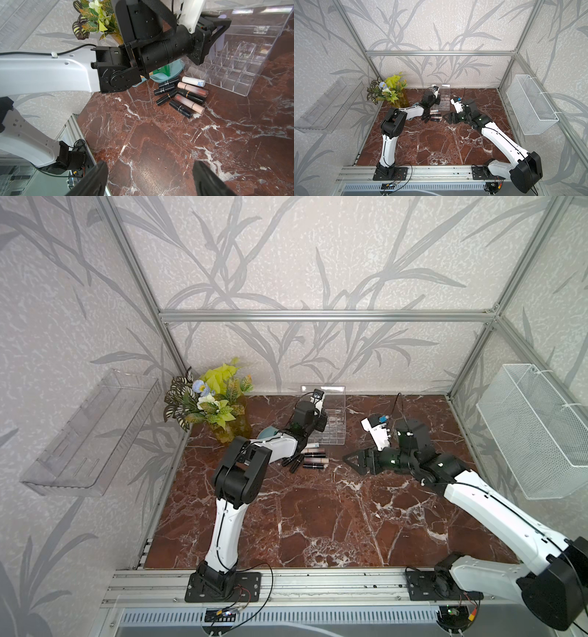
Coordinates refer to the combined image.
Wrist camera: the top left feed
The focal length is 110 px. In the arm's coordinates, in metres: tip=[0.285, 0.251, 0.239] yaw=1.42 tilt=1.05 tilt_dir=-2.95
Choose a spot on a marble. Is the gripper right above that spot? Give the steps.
Marble: pixel (166, 147)
Spot straight below the gripper: (198, 166)
Gap right in the image ≈ -0.079 m
Gap up in the image ≈ 0.045 m
Image right, in the arm's axes = (cos(yaw), sin(yaw)) = (cos(1.42), sin(1.42)) = (0.150, 0.989)
Image up, in the arm's axes = (-sin(yaw), cos(yaw)) = (-0.989, 0.150)
Move = gap right * image right + gap up * image up = -0.079 * (0.150, 0.989) + 0.045 * (-0.989, 0.150) = (-0.056, -0.071) m
New position = tip + move = (0.285, 0.251) + (-0.056, -0.071) = (0.229, 0.180) m
Length of the move = sqrt((-0.056)^2 + (-0.071)^2) = 0.090 m
Lined up (within 0.02 m)? 0.090 >= 0.02, so no
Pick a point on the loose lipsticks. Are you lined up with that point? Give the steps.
Loose lipsticks: pixel (183, 93)
Spot straight below the gripper: (198, 166)
Gap right in the image ≈ -0.006 m
Gap up in the image ≈ 0.183 m
Image right, in the arm's axes = (cos(yaw), sin(yaw)) = (cos(1.42), sin(1.42)) = (0.150, 0.989)
Image up, in the arm's axes = (-sin(yaw), cos(yaw)) = (-0.989, 0.150)
Move = gap right * image right + gap up * image up = -0.006 * (0.150, 0.989) + 0.183 * (-0.989, 0.150) = (-0.182, 0.022) m
New position = tip + move = (0.285, 0.251) + (-0.182, 0.022) = (0.103, 0.273) m
Length of the move = sqrt((-0.182)^2 + 0.022^2) = 0.183 m
Lined up (within 0.02 m)? 0.183 >= 0.02, so no
